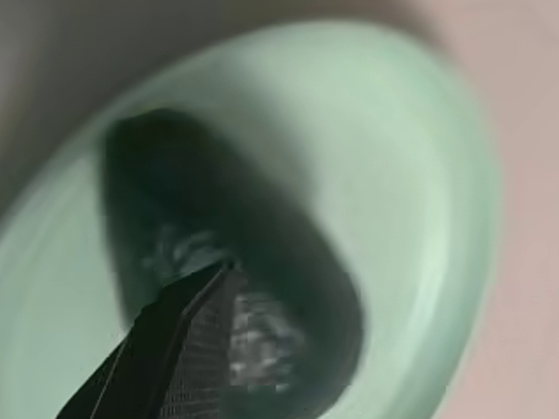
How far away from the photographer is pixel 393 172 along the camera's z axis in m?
0.225

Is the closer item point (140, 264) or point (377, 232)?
point (140, 264)

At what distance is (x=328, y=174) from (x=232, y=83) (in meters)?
0.046

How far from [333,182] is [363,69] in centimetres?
3.7

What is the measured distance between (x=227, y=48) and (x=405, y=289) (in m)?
0.123

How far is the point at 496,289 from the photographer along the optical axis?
0.293 m

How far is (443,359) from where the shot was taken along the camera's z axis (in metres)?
0.274

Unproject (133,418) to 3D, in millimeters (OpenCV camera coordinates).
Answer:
(-18, 26, 89)

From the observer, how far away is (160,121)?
172mm

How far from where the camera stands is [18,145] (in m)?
0.164

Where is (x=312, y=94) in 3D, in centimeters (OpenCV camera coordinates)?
(0.9, -3.1, 19.0)

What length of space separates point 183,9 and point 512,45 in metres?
0.126

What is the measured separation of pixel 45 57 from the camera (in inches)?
6.33

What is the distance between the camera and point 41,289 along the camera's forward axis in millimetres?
177

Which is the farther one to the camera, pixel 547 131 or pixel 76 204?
pixel 547 131

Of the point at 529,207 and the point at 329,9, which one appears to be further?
the point at 529,207

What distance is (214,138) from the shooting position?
7.04 inches

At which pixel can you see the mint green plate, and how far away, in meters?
(409, 156), 0.224 meters

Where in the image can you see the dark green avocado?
(262,250)
